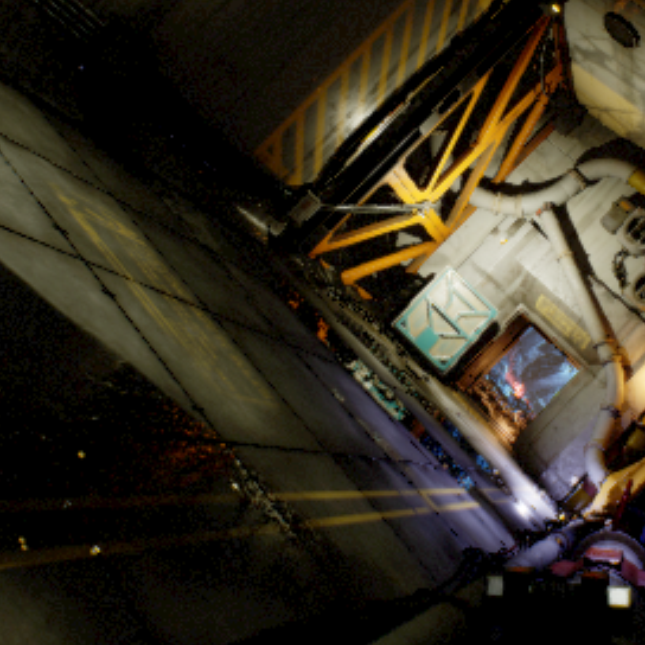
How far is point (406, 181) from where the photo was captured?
1477 centimetres

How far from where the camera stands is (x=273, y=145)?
1129cm

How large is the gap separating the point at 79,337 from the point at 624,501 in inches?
324

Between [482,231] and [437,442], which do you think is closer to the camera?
[437,442]

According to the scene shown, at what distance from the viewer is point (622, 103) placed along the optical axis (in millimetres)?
15262

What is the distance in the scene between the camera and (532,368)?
4089 centimetres

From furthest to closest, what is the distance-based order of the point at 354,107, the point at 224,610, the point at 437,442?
the point at 354,107 → the point at 437,442 → the point at 224,610

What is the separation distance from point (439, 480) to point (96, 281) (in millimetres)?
4538

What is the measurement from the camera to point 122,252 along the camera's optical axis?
18.5ft

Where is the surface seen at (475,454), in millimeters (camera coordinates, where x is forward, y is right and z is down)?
(11834, 2413, 1971)

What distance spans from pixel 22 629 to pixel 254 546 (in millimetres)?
1469

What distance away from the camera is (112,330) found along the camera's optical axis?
14.1 ft

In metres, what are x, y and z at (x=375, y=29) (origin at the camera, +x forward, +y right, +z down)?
(10.75, 0.80, -4.34)

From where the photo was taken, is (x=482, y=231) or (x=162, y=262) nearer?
(x=162, y=262)

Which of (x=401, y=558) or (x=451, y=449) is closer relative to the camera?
(x=401, y=558)

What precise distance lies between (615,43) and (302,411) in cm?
1096

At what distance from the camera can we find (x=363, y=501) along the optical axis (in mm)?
5362

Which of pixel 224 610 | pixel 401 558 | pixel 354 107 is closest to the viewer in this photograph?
pixel 224 610

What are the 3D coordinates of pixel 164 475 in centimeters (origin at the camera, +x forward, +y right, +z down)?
(345, -63, 62)

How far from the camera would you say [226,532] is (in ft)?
11.4

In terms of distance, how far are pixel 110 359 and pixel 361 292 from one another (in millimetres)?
13332

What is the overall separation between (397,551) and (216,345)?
187cm

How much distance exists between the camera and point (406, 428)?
8.96 m
